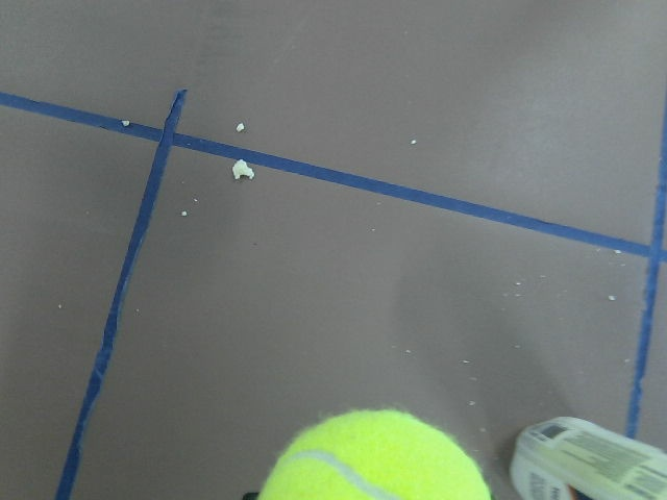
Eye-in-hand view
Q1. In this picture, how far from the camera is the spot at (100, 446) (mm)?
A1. About 343 mm

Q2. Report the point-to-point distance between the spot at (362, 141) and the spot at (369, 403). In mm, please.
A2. About 203 mm

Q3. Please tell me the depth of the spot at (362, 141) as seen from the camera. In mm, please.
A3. About 385 mm

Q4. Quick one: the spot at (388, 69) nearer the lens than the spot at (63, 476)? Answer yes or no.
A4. No

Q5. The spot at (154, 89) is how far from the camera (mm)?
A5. About 376 mm

